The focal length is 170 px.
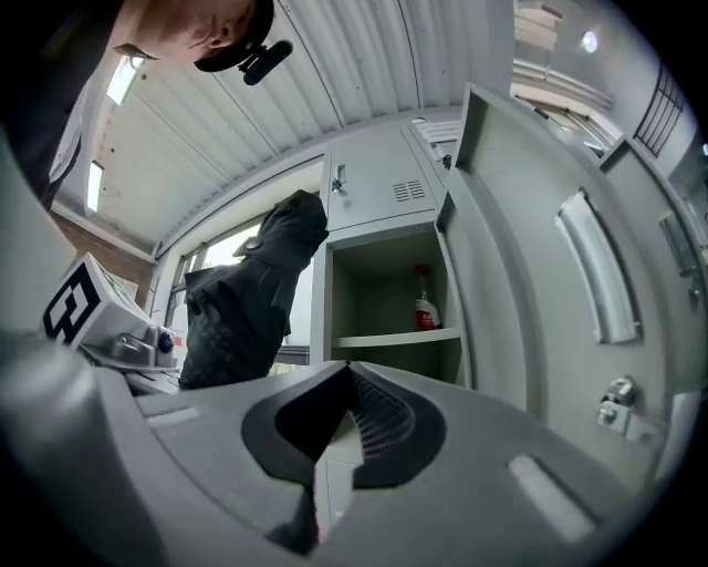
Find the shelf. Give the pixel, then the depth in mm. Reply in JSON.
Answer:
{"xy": [397, 338], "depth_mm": 321}

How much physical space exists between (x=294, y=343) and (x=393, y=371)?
1.390 m

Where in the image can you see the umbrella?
[246, 300]

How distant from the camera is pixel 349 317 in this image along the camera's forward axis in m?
0.535

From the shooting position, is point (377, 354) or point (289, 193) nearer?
point (377, 354)

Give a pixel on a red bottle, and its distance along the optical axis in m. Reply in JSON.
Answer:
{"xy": [423, 302], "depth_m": 0.506}

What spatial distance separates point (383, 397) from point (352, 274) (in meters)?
0.561

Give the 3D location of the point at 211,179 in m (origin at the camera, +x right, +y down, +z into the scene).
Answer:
(-1.682, -1.192, 1.442)

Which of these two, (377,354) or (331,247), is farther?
(377,354)

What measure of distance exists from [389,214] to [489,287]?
0.261 meters

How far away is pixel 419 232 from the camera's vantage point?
0.344 metres

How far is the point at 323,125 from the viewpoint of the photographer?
1181mm

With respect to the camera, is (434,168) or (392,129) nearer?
(434,168)

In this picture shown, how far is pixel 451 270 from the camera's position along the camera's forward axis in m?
0.274

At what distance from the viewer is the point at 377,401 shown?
0.076 m

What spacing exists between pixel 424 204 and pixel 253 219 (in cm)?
209.4

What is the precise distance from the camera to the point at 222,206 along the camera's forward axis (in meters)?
1.628

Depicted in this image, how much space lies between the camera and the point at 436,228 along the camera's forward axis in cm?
31.2

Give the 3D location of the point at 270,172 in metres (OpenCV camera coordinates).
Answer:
(-0.818, -1.065, 1.374)

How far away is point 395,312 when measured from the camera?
66.4 cm
